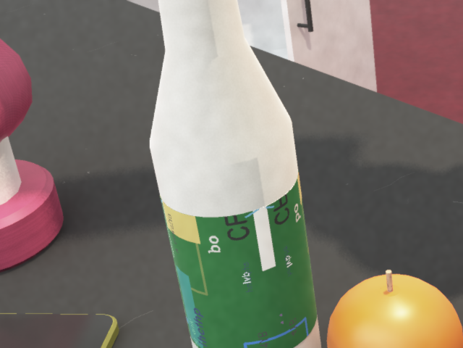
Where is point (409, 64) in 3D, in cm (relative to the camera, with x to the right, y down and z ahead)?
(54.5, -33.6, 289.0)

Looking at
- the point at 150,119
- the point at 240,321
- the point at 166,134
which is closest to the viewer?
the point at 166,134

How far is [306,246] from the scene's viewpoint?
0.41 metres

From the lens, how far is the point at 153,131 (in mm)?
386

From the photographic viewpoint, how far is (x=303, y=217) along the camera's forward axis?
16.03 inches

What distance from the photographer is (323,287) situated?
520mm

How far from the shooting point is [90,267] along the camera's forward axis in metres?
0.57

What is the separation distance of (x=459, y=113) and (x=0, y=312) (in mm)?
2155

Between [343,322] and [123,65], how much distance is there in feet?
1.64

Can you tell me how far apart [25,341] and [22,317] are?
2.3 cm

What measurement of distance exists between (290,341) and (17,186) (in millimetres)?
253

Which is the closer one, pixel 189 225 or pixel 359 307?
pixel 189 225

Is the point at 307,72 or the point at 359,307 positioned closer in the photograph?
the point at 359,307

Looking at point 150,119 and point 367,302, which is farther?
point 150,119

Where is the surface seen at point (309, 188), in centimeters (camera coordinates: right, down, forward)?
(5.1, 1.0, 61.7)

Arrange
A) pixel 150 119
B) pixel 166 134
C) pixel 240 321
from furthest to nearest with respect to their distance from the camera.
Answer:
pixel 150 119
pixel 240 321
pixel 166 134

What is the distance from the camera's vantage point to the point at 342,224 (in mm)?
573

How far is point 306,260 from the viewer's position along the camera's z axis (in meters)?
0.41

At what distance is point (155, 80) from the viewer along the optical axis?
82.0 cm

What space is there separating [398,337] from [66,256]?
0.26 metres

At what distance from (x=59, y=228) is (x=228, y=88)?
27.9 centimetres

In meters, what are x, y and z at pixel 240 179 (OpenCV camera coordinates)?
(0.004, 0.002, 0.371)

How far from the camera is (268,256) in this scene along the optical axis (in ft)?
1.28
